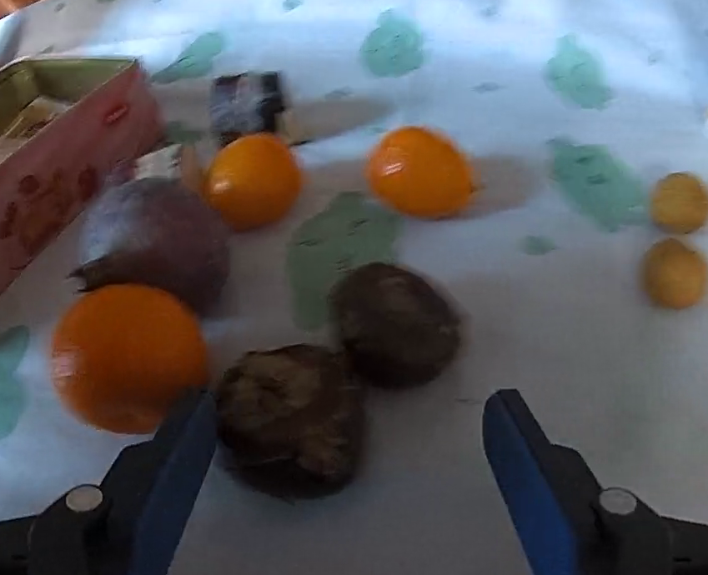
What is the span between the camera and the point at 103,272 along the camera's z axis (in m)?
0.146

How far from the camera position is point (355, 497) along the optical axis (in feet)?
0.427

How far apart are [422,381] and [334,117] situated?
17.0cm

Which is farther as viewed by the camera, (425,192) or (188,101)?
(188,101)

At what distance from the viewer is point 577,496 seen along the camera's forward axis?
0.074 metres

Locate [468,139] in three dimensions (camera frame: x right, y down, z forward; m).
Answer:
(0.056, -0.072, 0.239)

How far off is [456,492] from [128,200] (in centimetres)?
13.2

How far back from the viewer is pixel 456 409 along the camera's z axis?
0.146 meters

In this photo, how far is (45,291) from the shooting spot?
19.1 centimetres

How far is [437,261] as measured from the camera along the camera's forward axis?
0.186 metres

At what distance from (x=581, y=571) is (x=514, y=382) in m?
0.092

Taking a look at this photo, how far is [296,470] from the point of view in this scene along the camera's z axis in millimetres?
117

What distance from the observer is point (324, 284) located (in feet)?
0.598

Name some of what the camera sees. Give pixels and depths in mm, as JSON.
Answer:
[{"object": "purple round fruit", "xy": [158, 241], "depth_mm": 148}]

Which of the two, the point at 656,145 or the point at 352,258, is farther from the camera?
the point at 656,145

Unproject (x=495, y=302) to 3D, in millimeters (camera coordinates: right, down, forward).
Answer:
(49, 5, 171)

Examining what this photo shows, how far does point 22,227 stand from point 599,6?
0.365 metres

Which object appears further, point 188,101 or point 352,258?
point 188,101
